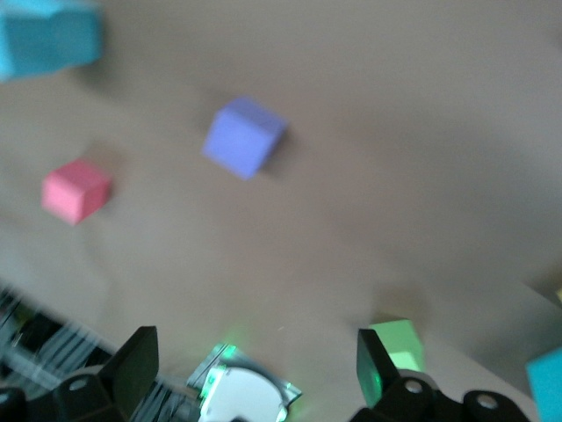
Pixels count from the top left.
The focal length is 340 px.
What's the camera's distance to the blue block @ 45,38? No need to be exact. 36 centimeters
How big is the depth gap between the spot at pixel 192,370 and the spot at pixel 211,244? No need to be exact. 19 centimeters
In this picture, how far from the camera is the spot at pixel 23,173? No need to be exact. 58 centimeters
